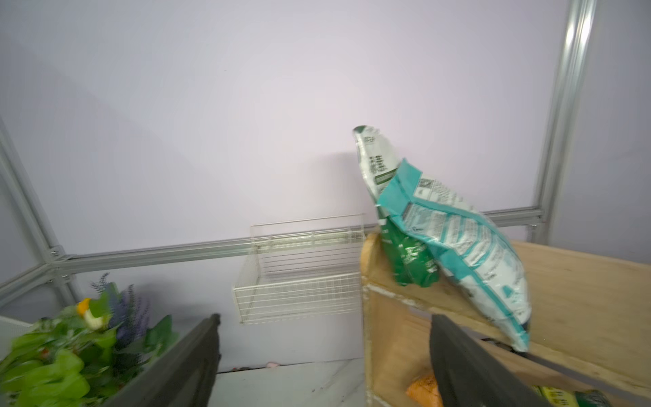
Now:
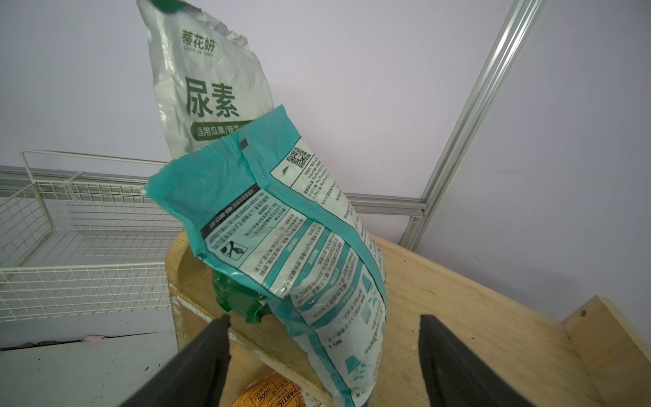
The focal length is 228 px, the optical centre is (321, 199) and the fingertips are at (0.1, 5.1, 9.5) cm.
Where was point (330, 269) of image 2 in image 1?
[475, 233]
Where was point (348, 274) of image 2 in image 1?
[487, 236]
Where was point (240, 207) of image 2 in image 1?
[408, 212]
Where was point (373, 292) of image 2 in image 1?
[509, 250]
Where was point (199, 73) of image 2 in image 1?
[370, 153]
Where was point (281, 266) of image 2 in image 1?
[446, 232]
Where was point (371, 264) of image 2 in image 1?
[501, 235]
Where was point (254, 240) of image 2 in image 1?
[424, 225]
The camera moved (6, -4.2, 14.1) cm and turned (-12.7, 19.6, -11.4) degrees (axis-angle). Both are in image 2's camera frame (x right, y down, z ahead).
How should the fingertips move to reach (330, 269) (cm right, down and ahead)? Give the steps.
In image 1: (475, 233)
Lens distortion: small
Without the rotation = (475, 233) rotated by (12.7, -19.6, 11.4) degrees = (375, 199)
Shift in y = 199 - 269 = -70 px
Pixels from centre = 199 - 199 = 0 px
Depth = (focal length × move down - pixels from centre × move ahead) / shift = (228 × (-4.2) - 0 × 14.1) / (-70) = (-957.6 - 0) / (-70) = -957.6 / (-70) = 13.7 cm
Right of the camera ≈ 0.5 cm
Down from the camera ≈ 3.9 cm
Offset = (right, down, depth) - fingertips = (0.5, 3.9, 13.7) - (0.1, 5.1, 9.5) = (0.4, -1.2, 4.2) cm
Between the fingers? no
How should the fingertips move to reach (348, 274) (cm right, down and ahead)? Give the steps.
In image 1: (487, 236)
Lens distortion: small
Without the rotation = (487, 236) rotated by (12.7, -19.6, 11.4) degrees = (383, 203)
Shift in y = 203 - 274 = -71 px
Pixels from centre = 203 - 199 = 4 px
Depth = (focal length × move down - pixels from centre × move ahead) / shift = (228 × (-4.2) - 4 × 14.1) / (-71) = (-957.6 - 56.4) / (-71) = -1014 / (-71) = 14.3 cm
Right of the camera ≈ 1.7 cm
Down from the camera ≈ 4.4 cm
Offset = (right, down, depth) - fingertips = (1.7, 4.4, 14.3) - (0.1, 5.1, 9.5) = (1.6, -0.7, 4.8) cm
Between the fingers? no
